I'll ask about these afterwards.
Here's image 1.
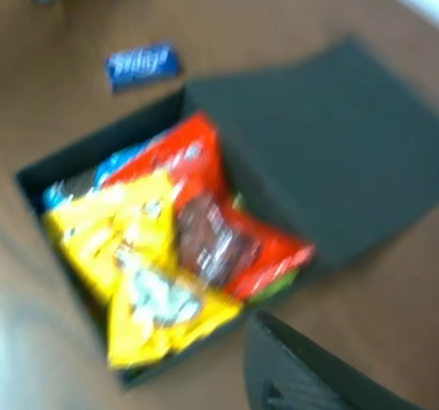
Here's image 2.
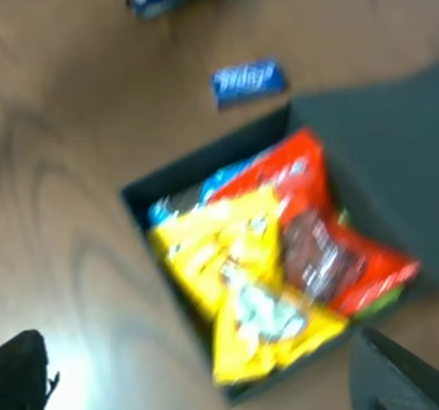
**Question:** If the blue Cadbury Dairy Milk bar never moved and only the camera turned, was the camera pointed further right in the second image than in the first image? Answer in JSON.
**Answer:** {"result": "no"}

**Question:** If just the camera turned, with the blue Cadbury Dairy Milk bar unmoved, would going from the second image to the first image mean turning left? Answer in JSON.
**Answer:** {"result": "no"}

